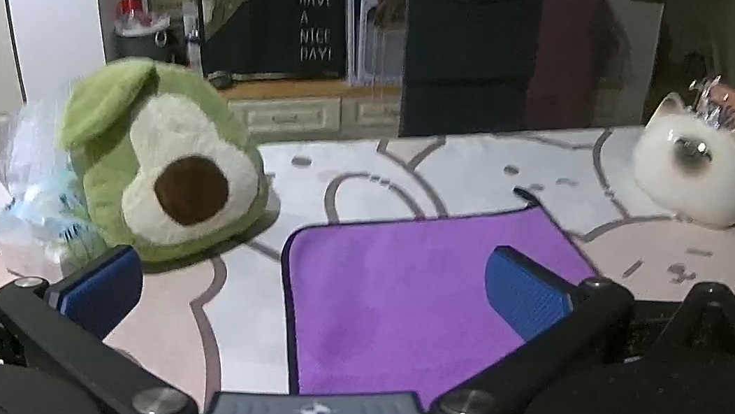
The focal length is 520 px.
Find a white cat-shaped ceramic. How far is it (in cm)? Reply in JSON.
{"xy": [693, 168], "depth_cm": 47.8}
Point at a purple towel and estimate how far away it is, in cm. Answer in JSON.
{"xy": [390, 308], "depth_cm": 40.9}
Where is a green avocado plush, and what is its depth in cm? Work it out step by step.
Pixel: (169, 168)
Edges: (114, 62), (205, 249)
Span in pixels = sqrt((205 - 114)**2 + (249 - 62)**2) = 208 px
True span ~ 19.2 cm
Distance from the camera = focal length * true span / span in pixels = 520 * 19.2 / 208 = 48.0 cm
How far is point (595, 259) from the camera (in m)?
0.45
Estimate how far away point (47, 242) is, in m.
0.40
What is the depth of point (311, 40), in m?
2.20
